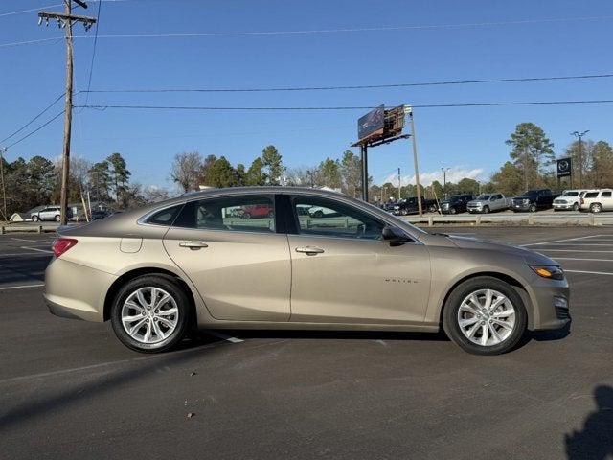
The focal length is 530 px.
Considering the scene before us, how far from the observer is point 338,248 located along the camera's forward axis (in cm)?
509

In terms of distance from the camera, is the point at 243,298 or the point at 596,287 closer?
the point at 243,298

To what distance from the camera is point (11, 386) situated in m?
4.42

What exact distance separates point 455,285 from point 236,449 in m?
2.75

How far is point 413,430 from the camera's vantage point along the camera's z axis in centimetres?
353

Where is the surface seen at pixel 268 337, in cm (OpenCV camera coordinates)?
(-42, 119, 589)

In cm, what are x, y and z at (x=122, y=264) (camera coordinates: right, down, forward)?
(-178, 34, 515)

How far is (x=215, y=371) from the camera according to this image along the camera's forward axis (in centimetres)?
477

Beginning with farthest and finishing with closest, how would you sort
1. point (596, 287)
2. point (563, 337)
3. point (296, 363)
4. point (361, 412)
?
point (596, 287) > point (563, 337) > point (296, 363) > point (361, 412)

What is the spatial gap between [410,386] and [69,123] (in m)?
29.6

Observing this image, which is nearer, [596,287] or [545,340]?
[545,340]

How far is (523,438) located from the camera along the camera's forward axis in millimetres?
3408

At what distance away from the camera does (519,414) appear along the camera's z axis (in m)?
3.78

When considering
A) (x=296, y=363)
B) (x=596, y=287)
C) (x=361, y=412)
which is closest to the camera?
(x=361, y=412)

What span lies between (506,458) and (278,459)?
1.35 metres

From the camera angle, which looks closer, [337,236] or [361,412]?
[361,412]

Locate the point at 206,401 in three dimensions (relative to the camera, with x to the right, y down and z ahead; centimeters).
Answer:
(-77, 131, 409)

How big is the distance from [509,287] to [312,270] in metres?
1.89

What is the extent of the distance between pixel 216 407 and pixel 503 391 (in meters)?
2.25

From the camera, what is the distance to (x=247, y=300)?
514cm

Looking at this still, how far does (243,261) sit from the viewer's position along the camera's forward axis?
16.8 ft

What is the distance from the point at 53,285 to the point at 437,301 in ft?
12.5

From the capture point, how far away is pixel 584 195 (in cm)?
4084
